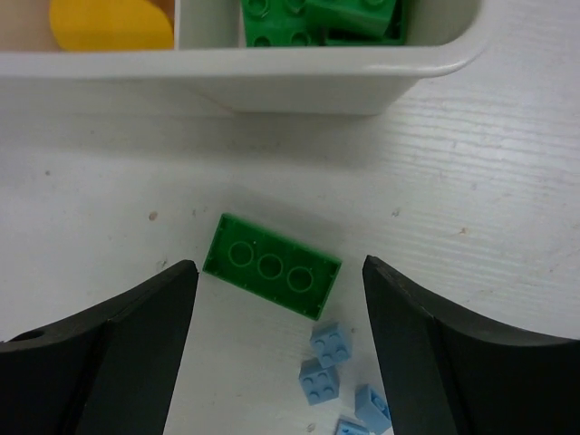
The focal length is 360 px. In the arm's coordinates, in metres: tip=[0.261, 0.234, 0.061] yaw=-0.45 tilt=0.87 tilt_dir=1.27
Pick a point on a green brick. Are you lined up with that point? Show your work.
Green brick: at (273, 266)
Spot straight below the gripper: (290, 258)
Error right in the image ~ -0.009 m
Error up in the image ~ -0.004 m
Image right, in the arm's axes = (cos(yaw), sin(yaw)) = (cos(-0.45), sin(-0.45)) = (0.900, -0.435)
Image up, in the arm's axes = (-sin(yaw), cos(yaw)) = (0.435, 0.900)
Move = error right * image right + error up * image up = -0.009 * (0.900, -0.435) + (-0.004) * (0.435, 0.900) = (-0.010, 0.000) m
Goal = tip + move = (0.261, 0.234) + (-0.010, 0.000) = (0.251, 0.234) m
Distance to move = sqrt((-0.010)**2 + 0.000**2) = 0.010 m
Lined up (within 0.02 m)? 0.010 < 0.02, so yes
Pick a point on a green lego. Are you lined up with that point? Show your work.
Green lego: at (275, 23)
Spot straight below the gripper: (290, 258)
Error right in the image ~ -0.002 m
Error up in the image ~ 0.102 m
Image right, in the arm's axes = (cos(yaw), sin(yaw)) = (cos(-0.45), sin(-0.45)) = (0.900, -0.435)
Image up, in the arm's axes = (-sin(yaw), cos(yaw)) = (0.435, 0.900)
Move = error right * image right + error up * image up = -0.002 * (0.900, -0.435) + 0.102 * (0.435, 0.900) = (0.043, 0.093) m
Goal = tip + move = (0.261, 0.234) + (0.043, 0.093) = (0.304, 0.327) m
Distance to move = sqrt(0.043**2 + 0.093**2) = 0.102 m
Lined up (within 0.02 m)? 0.102 >= 0.02, so no
